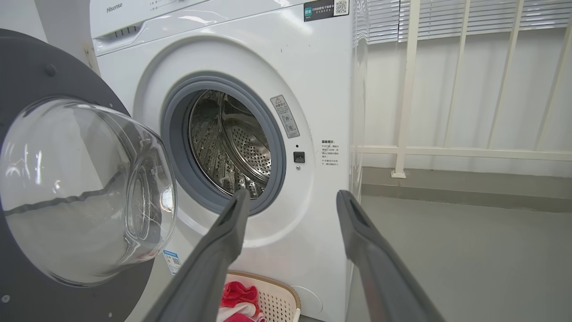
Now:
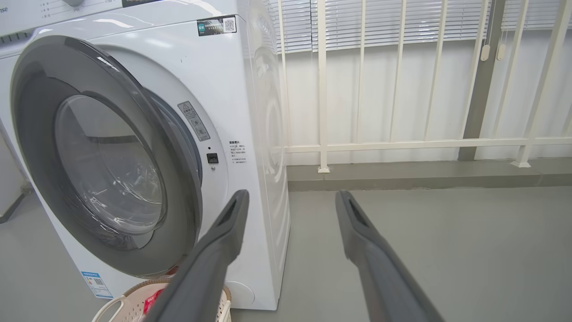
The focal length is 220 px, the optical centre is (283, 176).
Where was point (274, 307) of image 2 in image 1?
[342, 320]
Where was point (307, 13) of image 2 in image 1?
[396, 0]
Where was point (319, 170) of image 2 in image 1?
[393, 174]
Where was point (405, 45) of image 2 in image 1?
[520, 33]
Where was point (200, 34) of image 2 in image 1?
[306, 19]
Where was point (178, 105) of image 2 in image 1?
[271, 99]
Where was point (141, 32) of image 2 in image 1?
[245, 20]
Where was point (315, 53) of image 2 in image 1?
[402, 44]
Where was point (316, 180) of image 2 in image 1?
[390, 186]
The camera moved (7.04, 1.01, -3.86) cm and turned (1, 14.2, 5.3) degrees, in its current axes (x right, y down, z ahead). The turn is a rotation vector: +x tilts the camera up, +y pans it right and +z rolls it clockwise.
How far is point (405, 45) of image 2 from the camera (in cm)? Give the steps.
Match in image 1: (520, 33)
Lens distortion: too large to triangulate
Depth ≈ 120.1 cm
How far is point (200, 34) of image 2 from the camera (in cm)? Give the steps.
Match in image 1: (306, 19)
Lens distortion: small
With the camera's turn undone = (306, 19) rotated by (-1, -14.2, -5.3) degrees = (237, 24)
Disparity in x = 237 - 200 = 37 px
Pixels from centre = 237 - 283 = -46 px
Depth = (focal length * move right - pixels from centre * move ahead) / disparity = (220 * 7.04 - (-46) * (-3.86)) / 37 = (1548.8 - 177.56) / 37 = 1371.24 / 37 = 37.1 cm
